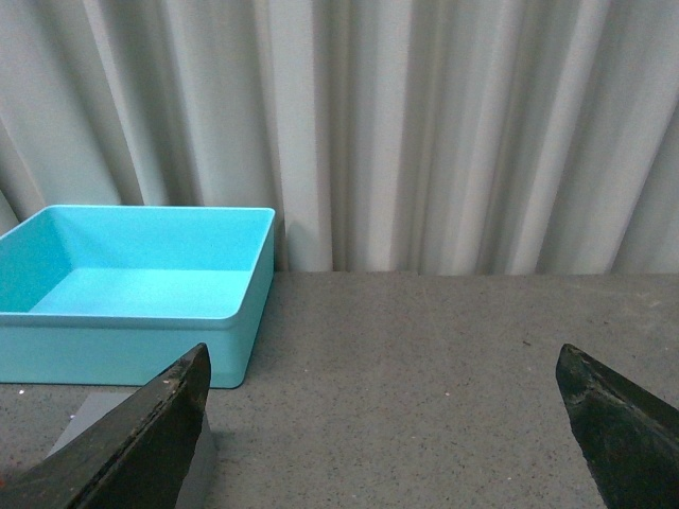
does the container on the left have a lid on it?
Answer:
no, its top is open.
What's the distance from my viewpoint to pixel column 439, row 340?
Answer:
Roughly 506 millimeters
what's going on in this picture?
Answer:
a turquoise bin and a gray blocky object sit on a speckled brownish-gray surface in front of a pale curtain, with two dark gripper fingers poking in at the bottom.
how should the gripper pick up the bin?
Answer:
pinch one of its thin rim walls from above and lift slowly so it doesn't tip.
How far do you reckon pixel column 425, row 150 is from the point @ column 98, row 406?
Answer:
Roughly 487 millimeters
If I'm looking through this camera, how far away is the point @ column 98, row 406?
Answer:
Roughly 318 millimeters
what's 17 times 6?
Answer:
it's 102.
